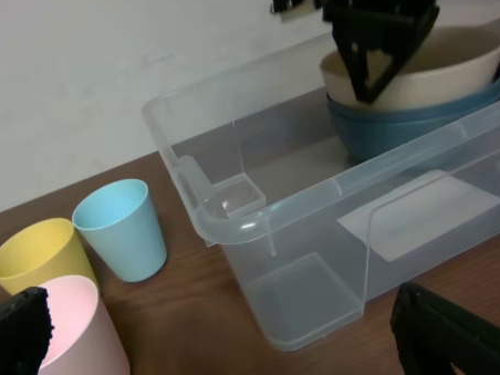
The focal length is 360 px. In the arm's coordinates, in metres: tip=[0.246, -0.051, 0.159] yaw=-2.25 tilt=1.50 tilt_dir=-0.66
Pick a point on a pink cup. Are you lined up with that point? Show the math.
Pink cup: pixel (86, 352)
Going straight down, the gripper lands: below the image
Gap right in the image ≈ -0.107 m
Gap up in the image ≈ 0.068 m
Image right, in the arm's axes = (cos(yaw), sin(yaw)) = (cos(-2.25), sin(-2.25)) = (-0.628, -0.778)
Image up, in the arm's axes = (-sin(yaw), cos(yaw)) = (0.778, -0.628)
Move = gap right × image right + gap up × image up = -0.107 × (-0.628, -0.778) + 0.068 × (0.778, -0.628) = (0.120, 0.041) m
Target = tip + move = (0.246, -0.051) + (0.120, 0.041) = (0.366, -0.010) m
Length of the move = √(0.120² + 0.041²) = 0.127 m
Lined up (within 0.02 m)? 0.127 ≥ 0.02, so no
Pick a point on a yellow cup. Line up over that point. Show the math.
Yellow cup: pixel (38, 248)
Going straight down, the gripper lands: below the image
Gap right in the image ≈ -0.206 m
Gap up in the image ≈ 0.198 m
Image right, in the arm's axes = (cos(yaw), sin(yaw)) = (cos(-2.25), sin(-2.25)) = (-0.628, -0.778)
Image up, in the arm's axes = (-sin(yaw), cos(yaw)) = (0.778, -0.628)
Move = gap right × image right + gap up × image up = -0.206 × (-0.628, -0.778) + 0.198 × (0.778, -0.628) = (0.283, 0.036) m
Target = tip + move = (0.246, -0.051) + (0.283, 0.036) = (0.529, -0.015) m
Length of the move = √(0.283² + 0.036²) = 0.285 m
Lined up already (within 0.02 m)? 0.285 ≥ 0.02, so no
